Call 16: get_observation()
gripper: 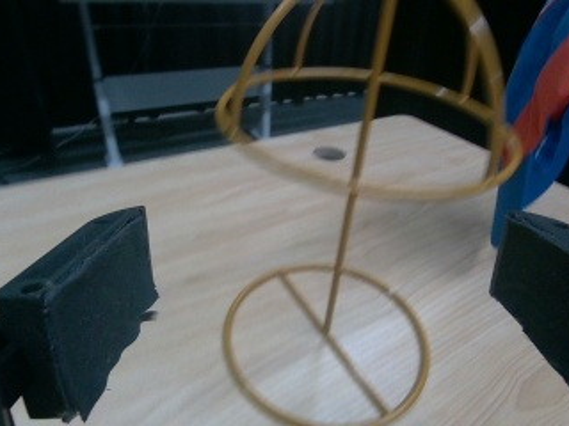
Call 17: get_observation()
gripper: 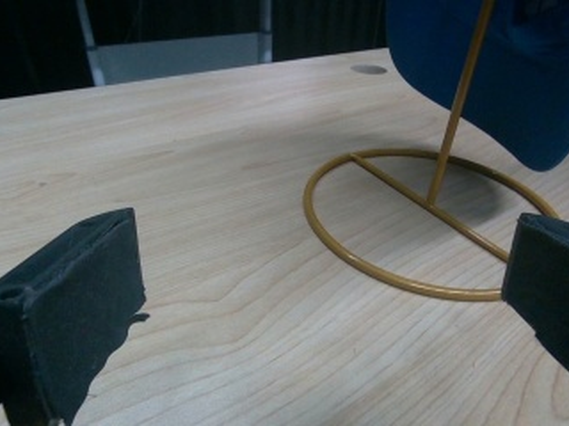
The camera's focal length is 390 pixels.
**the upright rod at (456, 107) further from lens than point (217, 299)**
Yes

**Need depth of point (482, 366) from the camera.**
About 0.157m

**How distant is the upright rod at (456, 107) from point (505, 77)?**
About 0.039m

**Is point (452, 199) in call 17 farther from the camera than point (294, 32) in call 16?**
No

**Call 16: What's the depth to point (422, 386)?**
About 0.272m

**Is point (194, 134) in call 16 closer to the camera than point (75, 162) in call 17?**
No

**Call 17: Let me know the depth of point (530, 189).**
About 0.277m

